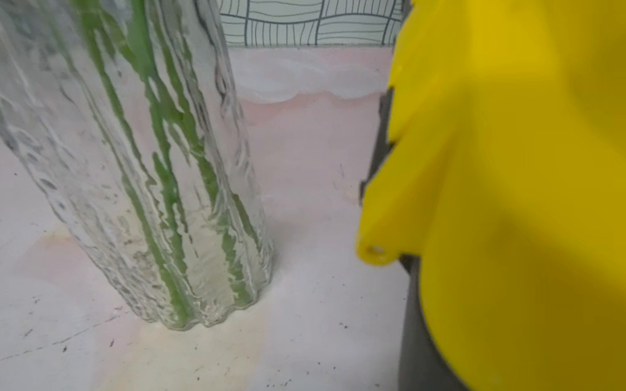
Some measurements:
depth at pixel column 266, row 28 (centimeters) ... 42.8
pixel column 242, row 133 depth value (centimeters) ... 16.7
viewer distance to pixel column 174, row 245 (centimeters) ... 16.5
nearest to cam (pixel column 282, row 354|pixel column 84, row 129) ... pixel column 84, row 129
